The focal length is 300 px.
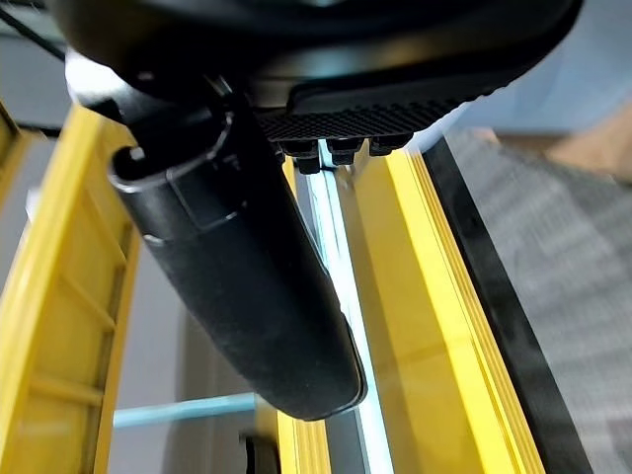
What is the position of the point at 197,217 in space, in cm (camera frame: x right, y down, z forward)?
(-2.4, -0.5, 6.1)

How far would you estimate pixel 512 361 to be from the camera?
2.348 ft

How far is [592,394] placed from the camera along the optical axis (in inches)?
22.06

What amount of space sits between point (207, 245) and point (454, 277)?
693mm

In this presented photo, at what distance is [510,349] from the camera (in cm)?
72.3

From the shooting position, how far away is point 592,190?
578 millimetres

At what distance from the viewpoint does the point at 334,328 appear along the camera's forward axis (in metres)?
0.090

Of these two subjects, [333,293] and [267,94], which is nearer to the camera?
[267,94]

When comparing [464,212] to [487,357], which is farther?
[464,212]

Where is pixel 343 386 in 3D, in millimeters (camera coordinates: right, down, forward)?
(9, 45, 95)

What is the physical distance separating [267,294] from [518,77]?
0.221ft

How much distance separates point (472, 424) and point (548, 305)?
0.299 m

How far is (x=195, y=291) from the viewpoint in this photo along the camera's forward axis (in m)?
0.070

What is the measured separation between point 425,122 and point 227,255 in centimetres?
5.9

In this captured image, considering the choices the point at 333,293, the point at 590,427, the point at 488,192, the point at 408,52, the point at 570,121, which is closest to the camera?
the point at 408,52

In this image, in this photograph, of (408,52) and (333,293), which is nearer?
(408,52)

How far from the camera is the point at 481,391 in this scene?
0.570 metres

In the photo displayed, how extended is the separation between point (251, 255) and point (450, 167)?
987 millimetres

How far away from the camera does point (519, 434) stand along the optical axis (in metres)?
0.516

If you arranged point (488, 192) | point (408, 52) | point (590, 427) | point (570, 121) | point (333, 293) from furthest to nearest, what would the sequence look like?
1. point (488, 192)
2. point (590, 427)
3. point (570, 121)
4. point (333, 293)
5. point (408, 52)

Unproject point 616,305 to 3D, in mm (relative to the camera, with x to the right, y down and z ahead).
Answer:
(541, 112, 534)

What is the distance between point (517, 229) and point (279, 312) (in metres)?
0.810

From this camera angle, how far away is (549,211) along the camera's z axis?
0.653 m
